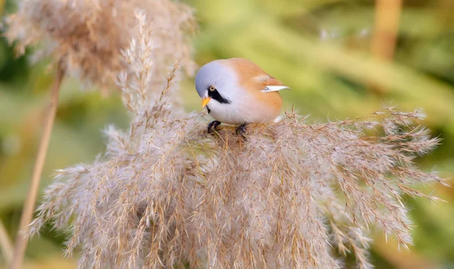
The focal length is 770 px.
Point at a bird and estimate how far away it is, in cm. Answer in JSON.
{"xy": [238, 93], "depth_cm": 61.6}
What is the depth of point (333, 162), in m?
0.504
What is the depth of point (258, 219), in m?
0.497
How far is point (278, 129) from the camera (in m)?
0.528
